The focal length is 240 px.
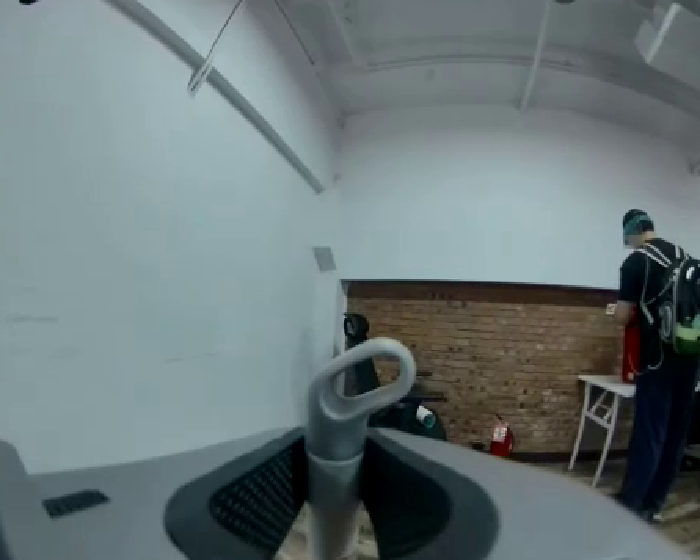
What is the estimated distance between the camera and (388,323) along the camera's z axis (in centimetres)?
196.6

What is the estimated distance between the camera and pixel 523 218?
5.364 feet

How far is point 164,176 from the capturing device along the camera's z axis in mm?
707

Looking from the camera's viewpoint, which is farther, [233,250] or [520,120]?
[520,120]

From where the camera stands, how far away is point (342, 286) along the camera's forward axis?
2048 millimetres

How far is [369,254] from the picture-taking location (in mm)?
1916

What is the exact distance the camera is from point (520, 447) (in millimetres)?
1423

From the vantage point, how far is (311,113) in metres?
1.667

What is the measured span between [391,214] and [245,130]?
4.025 feet

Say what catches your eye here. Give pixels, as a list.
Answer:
- person [656,358]
- broom handle [341,452]

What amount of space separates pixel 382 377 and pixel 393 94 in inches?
101.87

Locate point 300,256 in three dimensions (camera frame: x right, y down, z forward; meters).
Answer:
(-0.356, -0.174, 1.698)

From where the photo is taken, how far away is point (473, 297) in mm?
1803

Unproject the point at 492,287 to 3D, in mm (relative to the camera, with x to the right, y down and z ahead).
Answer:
(1143, 42, 1773)

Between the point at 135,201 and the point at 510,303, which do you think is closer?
the point at 135,201

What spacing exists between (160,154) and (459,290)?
2.024m

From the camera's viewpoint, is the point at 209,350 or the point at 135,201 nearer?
the point at 135,201

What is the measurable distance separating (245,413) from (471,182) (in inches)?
89.35
